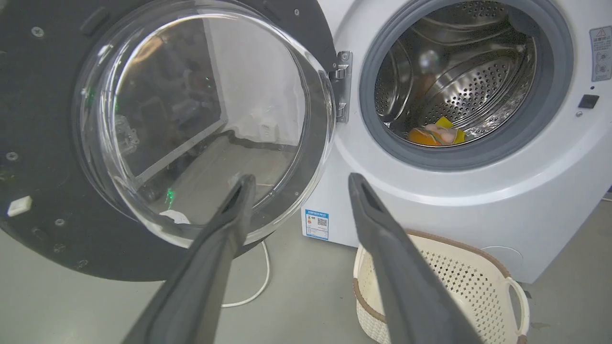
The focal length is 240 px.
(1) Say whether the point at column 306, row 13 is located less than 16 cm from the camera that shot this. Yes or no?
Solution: no
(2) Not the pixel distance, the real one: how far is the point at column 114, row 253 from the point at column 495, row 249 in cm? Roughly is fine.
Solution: 73
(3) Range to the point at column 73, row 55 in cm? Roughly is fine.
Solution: 19
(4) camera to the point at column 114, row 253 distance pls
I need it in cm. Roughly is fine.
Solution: 26
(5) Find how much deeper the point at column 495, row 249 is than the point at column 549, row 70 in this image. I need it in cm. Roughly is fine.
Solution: 17
